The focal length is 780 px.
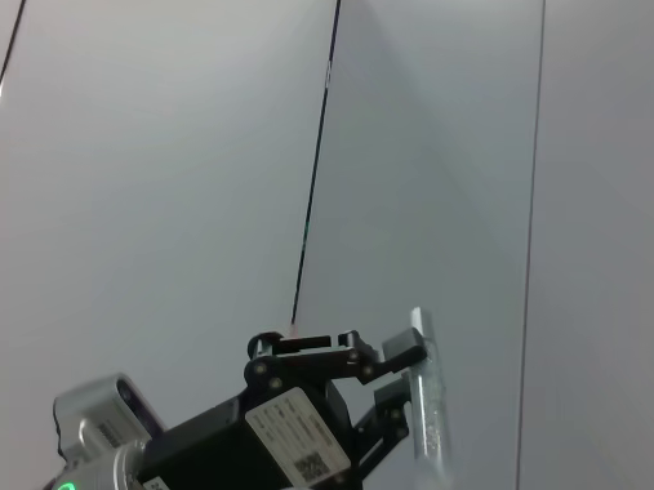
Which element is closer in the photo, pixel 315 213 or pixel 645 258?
pixel 645 258

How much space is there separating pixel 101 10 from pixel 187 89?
0.439 ft

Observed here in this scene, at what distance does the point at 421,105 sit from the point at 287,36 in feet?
0.950

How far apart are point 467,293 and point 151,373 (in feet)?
1.273

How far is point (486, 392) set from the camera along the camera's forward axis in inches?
27.37

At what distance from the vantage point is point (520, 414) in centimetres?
65.6

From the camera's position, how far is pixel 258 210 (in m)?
1.026

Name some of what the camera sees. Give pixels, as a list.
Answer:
- pale slim stick (430, 408)

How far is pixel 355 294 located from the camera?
0.919 m

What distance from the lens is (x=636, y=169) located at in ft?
2.002

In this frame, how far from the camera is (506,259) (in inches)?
28.19

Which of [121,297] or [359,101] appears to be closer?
[121,297]

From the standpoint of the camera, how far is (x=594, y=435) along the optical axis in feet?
1.929

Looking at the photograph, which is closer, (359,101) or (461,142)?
(461,142)

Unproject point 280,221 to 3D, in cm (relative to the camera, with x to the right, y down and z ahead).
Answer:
(-6.2, -3.2, 104.1)

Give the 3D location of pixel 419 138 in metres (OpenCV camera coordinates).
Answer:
(0.106, -0.121, 0.891)

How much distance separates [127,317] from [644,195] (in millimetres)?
580

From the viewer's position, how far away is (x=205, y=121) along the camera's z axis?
3.320 feet
